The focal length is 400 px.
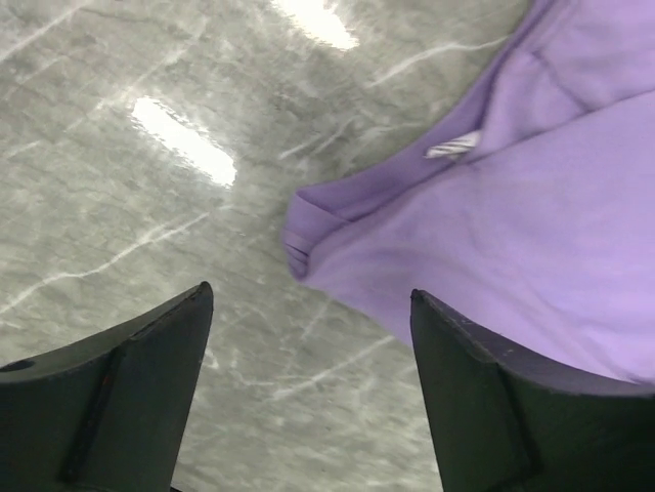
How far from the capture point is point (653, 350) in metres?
0.267

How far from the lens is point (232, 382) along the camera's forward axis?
0.263 meters

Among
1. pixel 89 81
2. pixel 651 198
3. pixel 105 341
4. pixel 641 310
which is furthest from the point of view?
pixel 641 310

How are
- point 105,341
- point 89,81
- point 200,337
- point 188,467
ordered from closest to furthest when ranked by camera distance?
point 105,341 → point 200,337 → point 89,81 → point 188,467

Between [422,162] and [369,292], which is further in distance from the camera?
[369,292]

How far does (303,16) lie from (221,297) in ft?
0.505

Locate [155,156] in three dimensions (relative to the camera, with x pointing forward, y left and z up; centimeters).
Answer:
(20.1, 8.6, 4.7)

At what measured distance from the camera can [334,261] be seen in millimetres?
225

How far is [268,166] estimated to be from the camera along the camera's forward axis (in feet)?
0.679

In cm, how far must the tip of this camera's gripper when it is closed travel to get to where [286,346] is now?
11.5

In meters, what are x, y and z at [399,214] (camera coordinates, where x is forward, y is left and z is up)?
(0.220, -0.040, 0.019)

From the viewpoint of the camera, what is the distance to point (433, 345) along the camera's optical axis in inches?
4.58

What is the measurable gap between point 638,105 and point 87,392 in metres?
0.262

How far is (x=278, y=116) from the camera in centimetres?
19.7

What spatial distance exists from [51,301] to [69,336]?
0.98 inches

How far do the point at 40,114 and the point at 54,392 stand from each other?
7.11 inches

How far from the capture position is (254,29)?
181 millimetres

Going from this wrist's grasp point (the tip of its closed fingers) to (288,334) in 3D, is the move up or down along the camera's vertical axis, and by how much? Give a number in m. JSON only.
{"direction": "down", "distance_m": 0.036}

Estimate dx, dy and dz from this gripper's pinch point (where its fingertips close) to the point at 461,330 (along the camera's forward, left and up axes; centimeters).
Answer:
(-4.9, -4.0, -0.3)

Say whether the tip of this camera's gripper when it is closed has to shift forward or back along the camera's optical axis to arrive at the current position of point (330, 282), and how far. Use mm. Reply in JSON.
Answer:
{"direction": "forward", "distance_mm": 84}

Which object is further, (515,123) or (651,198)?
(651,198)

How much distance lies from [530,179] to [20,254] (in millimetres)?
283

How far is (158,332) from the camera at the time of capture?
101 mm

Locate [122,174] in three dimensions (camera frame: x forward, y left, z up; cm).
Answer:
(20.4, 10.5, 3.8)

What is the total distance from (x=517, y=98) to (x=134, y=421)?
0.692 feet

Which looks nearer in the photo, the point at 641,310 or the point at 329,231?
the point at 329,231

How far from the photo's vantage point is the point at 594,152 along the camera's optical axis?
0.212 m
